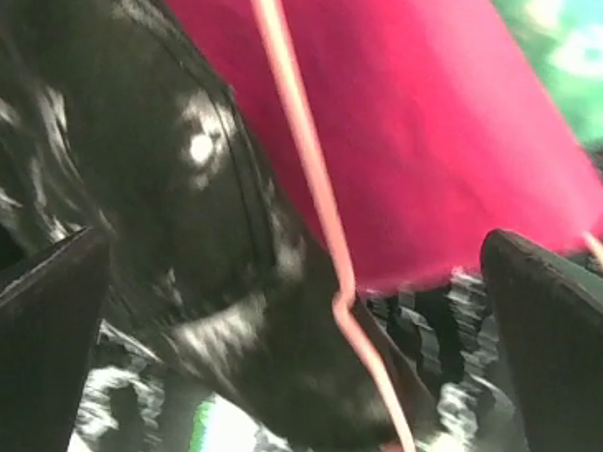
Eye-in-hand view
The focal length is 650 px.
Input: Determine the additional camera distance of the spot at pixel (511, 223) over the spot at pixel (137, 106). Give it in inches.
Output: approx. 2.5 inches
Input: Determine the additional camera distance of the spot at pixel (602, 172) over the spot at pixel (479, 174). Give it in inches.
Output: approx. 15.8 inches
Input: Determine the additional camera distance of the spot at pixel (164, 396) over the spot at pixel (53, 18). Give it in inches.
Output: approx. 12.0 inches
